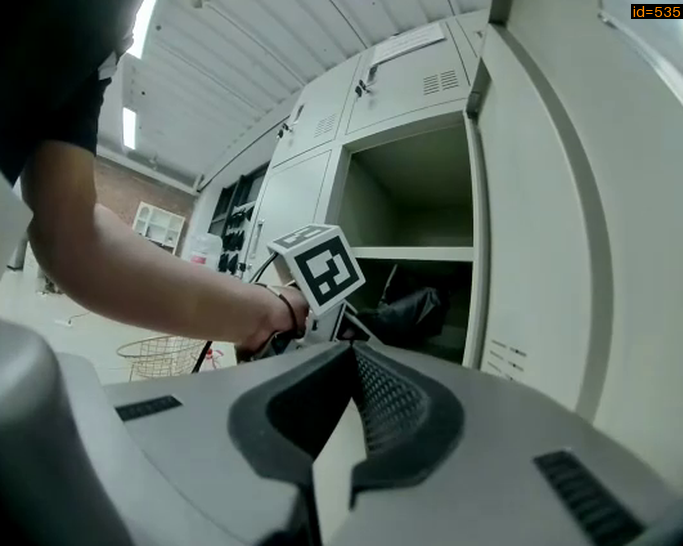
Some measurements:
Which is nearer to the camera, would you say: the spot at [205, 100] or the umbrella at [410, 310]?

The umbrella at [410, 310].

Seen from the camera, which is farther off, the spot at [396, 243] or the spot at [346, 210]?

The spot at [396, 243].

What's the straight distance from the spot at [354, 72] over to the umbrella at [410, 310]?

0.652 metres.

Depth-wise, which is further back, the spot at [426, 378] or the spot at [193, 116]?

The spot at [193, 116].

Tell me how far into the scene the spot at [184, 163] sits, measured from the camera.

2.972 metres.

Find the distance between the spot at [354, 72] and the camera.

0.394 metres.

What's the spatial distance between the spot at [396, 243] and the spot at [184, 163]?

4.562 metres.

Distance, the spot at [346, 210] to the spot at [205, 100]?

2.787 metres.

